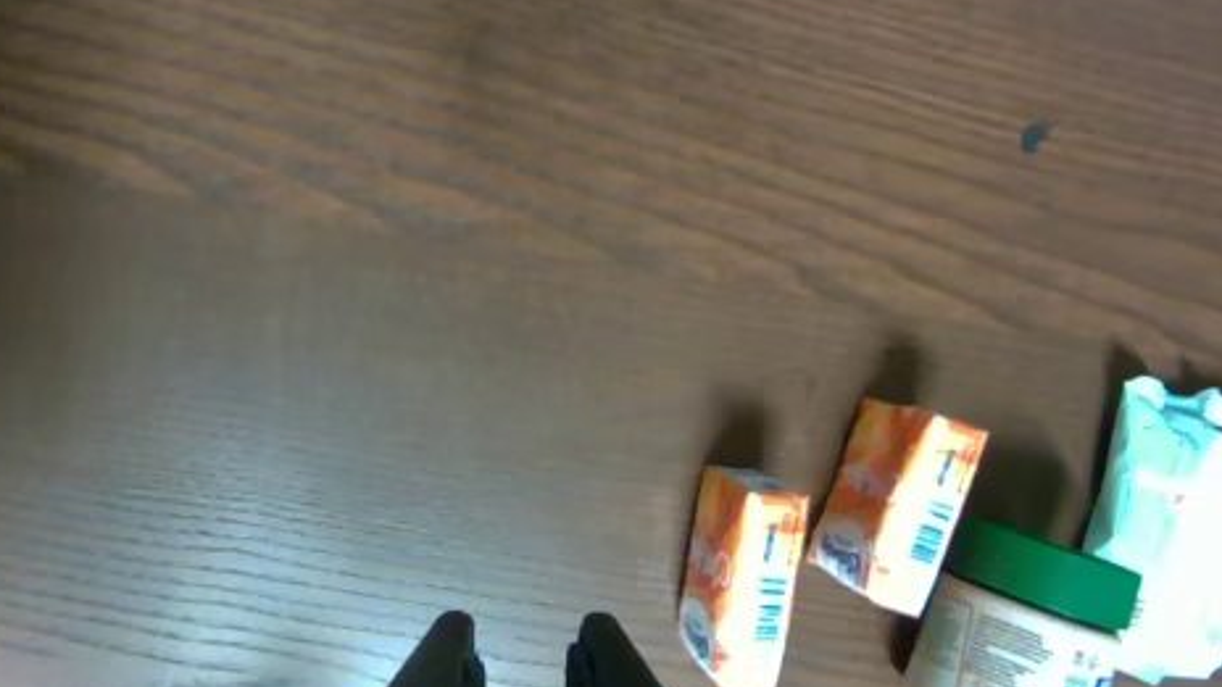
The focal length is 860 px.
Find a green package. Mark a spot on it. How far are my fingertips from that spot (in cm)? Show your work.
Where the fingertips would meet: at (508, 659), depth ~ 9.5 cm
Green package: at (1204, 446), depth ~ 35.9 cm
Ahead = object depth - fingertip depth = 35.9 - 9.5 = 26.4 cm
Right of the fingertips ~ 29.3 cm
Down from the fingertips ~ 0.4 cm
Straight-line distance = sqrt(ahead**2 + right**2 + down**2) = sqrt(26.4**2 + 29.3**2 + 0.4**2) = 39.4 cm
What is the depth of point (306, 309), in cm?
32.8
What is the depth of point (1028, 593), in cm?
31.9
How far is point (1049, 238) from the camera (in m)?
0.371
